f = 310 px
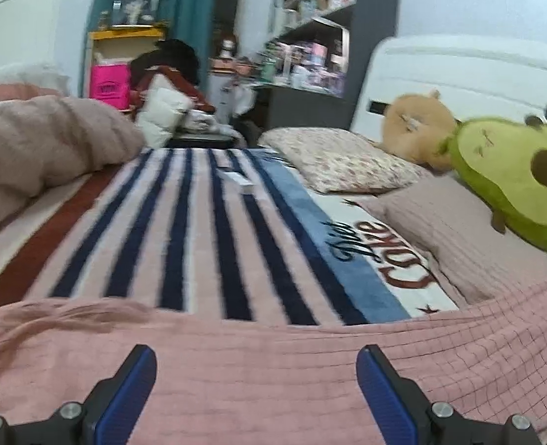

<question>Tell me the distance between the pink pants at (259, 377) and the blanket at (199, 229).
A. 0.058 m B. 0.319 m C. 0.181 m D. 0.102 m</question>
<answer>B</answer>
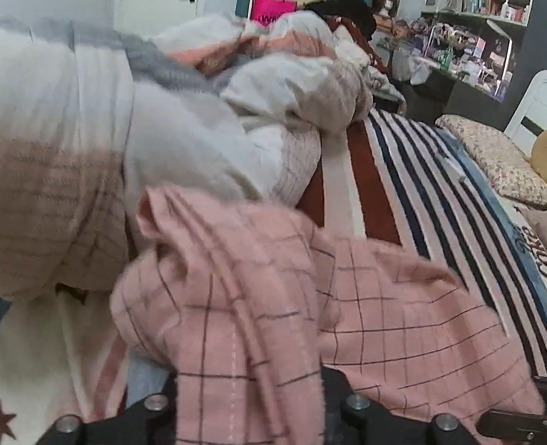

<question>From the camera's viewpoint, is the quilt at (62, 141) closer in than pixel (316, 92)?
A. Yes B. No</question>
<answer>A</answer>
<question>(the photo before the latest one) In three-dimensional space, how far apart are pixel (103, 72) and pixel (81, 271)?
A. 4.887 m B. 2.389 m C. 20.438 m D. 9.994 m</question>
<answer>B</answer>
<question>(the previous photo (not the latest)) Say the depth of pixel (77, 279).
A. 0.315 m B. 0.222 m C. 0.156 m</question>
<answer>A</answer>
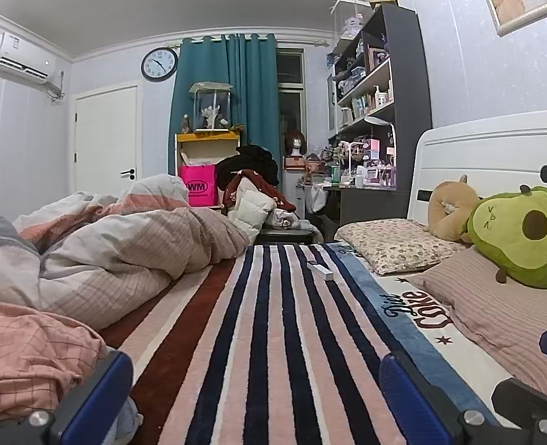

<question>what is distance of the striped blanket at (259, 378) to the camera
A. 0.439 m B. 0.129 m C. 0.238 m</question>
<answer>A</answer>
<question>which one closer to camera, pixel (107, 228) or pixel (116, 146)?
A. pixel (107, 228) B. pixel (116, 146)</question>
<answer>A</answer>
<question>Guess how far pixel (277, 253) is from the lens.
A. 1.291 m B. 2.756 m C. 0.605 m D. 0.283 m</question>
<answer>A</answer>
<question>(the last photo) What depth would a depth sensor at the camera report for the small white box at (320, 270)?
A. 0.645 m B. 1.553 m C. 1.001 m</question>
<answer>C</answer>
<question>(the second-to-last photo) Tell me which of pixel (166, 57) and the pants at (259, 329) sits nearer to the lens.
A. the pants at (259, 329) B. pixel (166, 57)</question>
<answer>A</answer>
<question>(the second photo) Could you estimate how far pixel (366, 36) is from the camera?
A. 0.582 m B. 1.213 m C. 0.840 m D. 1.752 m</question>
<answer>D</answer>
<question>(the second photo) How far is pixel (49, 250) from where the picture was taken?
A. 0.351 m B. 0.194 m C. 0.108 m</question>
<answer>B</answer>
